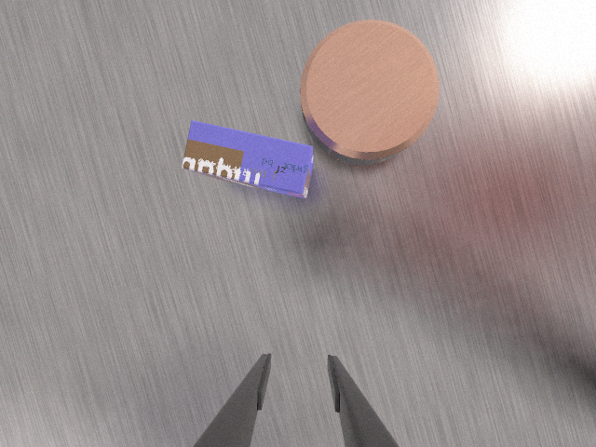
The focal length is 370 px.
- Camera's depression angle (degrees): 86
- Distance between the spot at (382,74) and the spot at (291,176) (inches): 3.8
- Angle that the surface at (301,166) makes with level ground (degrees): 2
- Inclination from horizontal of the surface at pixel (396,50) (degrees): 0
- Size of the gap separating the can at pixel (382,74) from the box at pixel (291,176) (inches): 0.5
